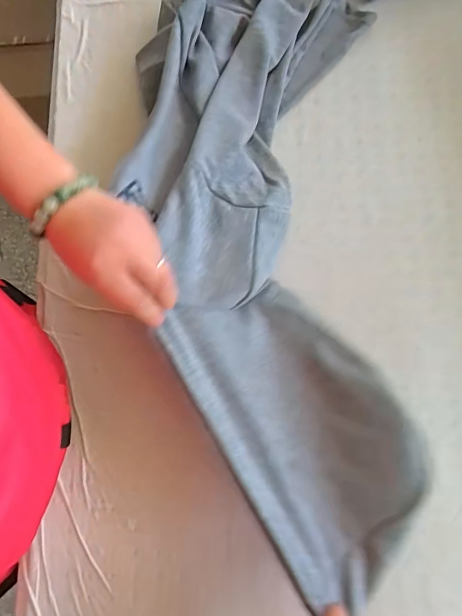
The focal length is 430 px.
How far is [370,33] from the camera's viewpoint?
0.59 m

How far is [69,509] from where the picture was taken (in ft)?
1.46

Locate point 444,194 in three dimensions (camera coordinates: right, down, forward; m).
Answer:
(0.256, -0.135, 0.540)

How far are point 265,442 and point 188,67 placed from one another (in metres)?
0.43

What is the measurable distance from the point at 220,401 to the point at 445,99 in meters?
0.47

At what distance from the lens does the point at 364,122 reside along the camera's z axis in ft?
1.83

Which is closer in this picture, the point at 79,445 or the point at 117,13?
the point at 79,445

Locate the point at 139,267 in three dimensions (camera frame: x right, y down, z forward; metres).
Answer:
(-0.075, -0.032, 0.342)

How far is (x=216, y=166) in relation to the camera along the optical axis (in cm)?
46.6

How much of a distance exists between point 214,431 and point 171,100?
14.82 inches

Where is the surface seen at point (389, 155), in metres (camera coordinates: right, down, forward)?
(0.193, -0.186, 0.549)

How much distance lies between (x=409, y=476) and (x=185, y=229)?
1.014 feet

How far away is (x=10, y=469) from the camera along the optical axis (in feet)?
0.99

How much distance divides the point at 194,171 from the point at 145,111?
0.17 m

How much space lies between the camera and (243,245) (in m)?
0.47

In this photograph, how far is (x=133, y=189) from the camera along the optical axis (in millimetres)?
433

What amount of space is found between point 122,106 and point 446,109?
1.351 ft

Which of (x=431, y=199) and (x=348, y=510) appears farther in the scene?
(x=431, y=199)

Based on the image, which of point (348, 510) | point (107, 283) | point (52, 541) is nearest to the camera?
point (107, 283)

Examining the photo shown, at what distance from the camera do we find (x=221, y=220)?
469 mm

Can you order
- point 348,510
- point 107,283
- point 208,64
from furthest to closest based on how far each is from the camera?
point 208,64, point 348,510, point 107,283

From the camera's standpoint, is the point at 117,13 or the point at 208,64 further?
the point at 117,13

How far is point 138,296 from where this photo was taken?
1.144 feet
